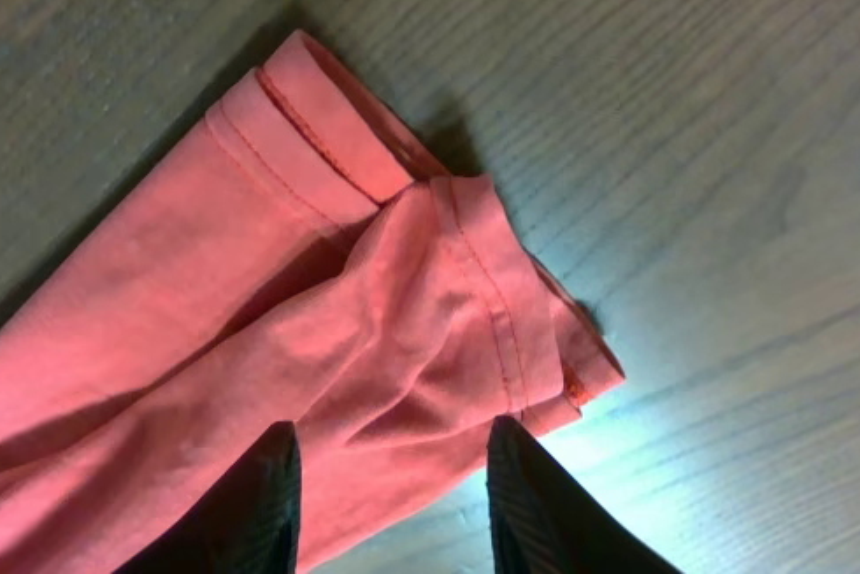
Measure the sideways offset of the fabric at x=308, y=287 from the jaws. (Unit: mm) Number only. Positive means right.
-26
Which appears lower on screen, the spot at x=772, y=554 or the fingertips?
the spot at x=772, y=554
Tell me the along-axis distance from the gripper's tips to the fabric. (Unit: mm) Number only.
84
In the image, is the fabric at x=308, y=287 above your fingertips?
yes
